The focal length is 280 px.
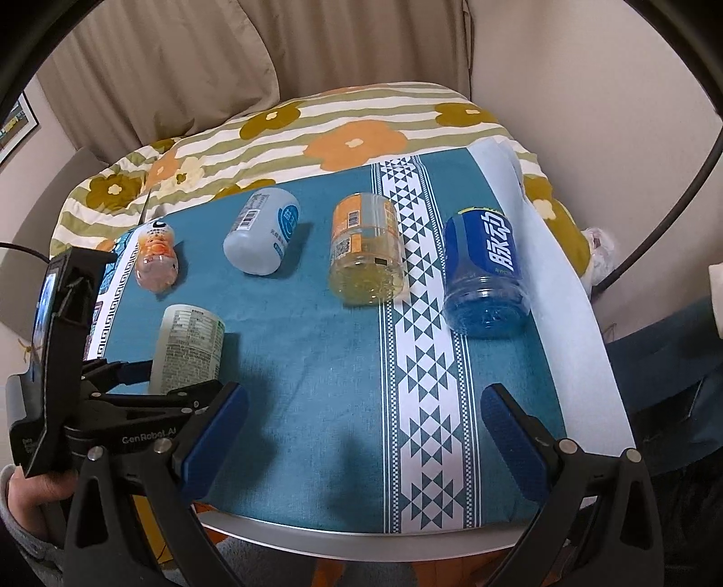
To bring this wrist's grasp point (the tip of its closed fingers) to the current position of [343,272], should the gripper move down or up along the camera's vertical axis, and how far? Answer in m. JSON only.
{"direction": "up", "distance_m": 0.063}

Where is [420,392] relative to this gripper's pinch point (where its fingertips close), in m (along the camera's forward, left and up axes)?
(0.072, -0.043, -0.028)

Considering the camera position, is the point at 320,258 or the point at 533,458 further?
the point at 320,258

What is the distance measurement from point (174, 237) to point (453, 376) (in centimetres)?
41.6

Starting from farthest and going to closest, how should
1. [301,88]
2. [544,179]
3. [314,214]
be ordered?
[301,88] → [544,179] → [314,214]

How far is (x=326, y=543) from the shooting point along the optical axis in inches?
5.79

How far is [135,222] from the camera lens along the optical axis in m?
0.757

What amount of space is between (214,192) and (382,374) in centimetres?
80.6

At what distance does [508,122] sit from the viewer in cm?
79.6

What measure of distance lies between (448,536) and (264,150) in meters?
0.994

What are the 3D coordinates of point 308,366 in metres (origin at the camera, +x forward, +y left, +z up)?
(0.223, 0.044, -0.048)

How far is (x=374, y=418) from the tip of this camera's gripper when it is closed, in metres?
0.082

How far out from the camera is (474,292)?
0.178m

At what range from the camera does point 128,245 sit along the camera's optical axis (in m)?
0.370

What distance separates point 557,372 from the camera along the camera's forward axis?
5.81 inches

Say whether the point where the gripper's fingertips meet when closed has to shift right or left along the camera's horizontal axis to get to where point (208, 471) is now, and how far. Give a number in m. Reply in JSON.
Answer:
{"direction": "left", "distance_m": 0.051}

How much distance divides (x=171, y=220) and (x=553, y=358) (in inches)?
20.97

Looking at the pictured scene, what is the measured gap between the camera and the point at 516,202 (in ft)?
0.718

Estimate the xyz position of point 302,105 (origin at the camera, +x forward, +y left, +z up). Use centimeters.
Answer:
(85.7, 23.8, 79.6)

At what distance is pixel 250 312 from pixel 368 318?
117 millimetres

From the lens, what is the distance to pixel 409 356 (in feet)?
0.708

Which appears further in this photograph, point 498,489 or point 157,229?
point 157,229

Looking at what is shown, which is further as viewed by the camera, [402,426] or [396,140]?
[396,140]

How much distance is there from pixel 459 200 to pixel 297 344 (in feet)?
0.769

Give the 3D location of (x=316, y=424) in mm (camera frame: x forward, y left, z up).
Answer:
(200, 36, -90)

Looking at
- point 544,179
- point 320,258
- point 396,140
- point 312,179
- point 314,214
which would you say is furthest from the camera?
point 396,140

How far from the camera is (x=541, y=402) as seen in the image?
6.85 inches
